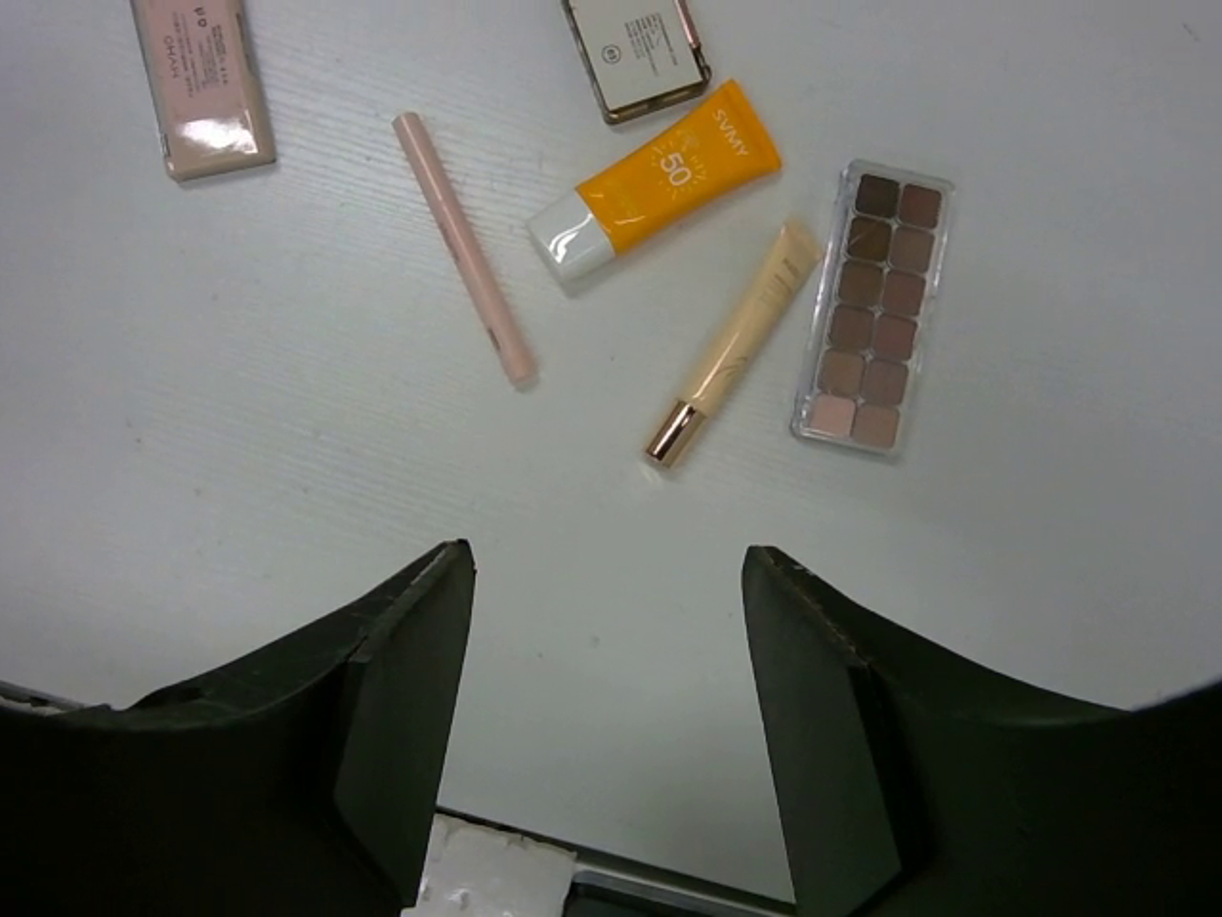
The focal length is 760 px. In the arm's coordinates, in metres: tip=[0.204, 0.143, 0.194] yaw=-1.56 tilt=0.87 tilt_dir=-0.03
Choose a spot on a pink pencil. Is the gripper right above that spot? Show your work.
Pink pencil: at (422, 153)
Spot straight below the gripper: (593, 506)
Error right in the picture ≈ -0.074 m
Error up in the picture ≈ 0.158 m
Picture right, in the arm's axes = (cos(yaw), sin(yaw)) = (cos(-1.56), sin(-1.56)) = (0.011, -1.000)
Picture up, in the arm's axes = (-sin(yaw), cos(yaw)) = (1.000, 0.011)
Move = error right × picture right + error up × picture up = -0.074 × (0.011, -1.000) + 0.158 × (1.000, 0.011) = (0.157, 0.076) m
New position = tip + move = (0.204, 0.143) + (0.157, 0.076) = (0.361, 0.219) m
Distance to move = √(0.157² + 0.076²) = 0.174 m
Lined up (within 0.02 m)? 0.174 ≥ 0.02, so no
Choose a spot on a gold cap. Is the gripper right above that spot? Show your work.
Gold cap: at (684, 421)
Spot straight below the gripper: (593, 506)
Error right in the picture ≈ 0.040 m
Error up in the picture ≈ 0.038 m
Picture right, in the arm's axes = (cos(yaw), sin(yaw)) = (cos(-1.56), sin(-1.56)) = (0.011, -1.000)
Picture up, in the arm's axes = (-sin(yaw), cos(yaw)) = (1.000, 0.011)
Move = error right × picture right + error up × picture up = 0.040 × (0.011, -1.000) + 0.038 × (1.000, 0.011) = (0.038, -0.040) m
New position = tip + move = (0.204, 0.143) + (0.038, -0.040) = (0.242, 0.103) m
Distance to move = √(0.038² + (-0.040)²) = 0.055 m
Lined up (within 0.02 m)? 0.055 ≥ 0.02, so no
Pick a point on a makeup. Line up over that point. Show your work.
Makeup: at (881, 281)
Spot straight below the gripper: (593, 506)
Error right in the picture ≈ 0.133 m
Error up in the picture ≈ 0.102 m
Picture right, in the arm's axes = (cos(yaw), sin(yaw)) = (cos(-1.56), sin(-1.56)) = (0.011, -1.000)
Picture up, in the arm's axes = (-sin(yaw), cos(yaw)) = (1.000, 0.011)
Move = error right × picture right + error up × picture up = 0.133 × (0.011, -1.000) + 0.102 × (1.000, 0.011) = (0.103, -0.132) m
New position = tip + move = (0.204, 0.143) + (0.103, -0.132) = (0.307, 0.011) m
Distance to move = √(0.103² + (-0.132)²) = 0.167 m
Lined up before the move (within 0.02 m)? 0.167 ≥ 0.02, so no
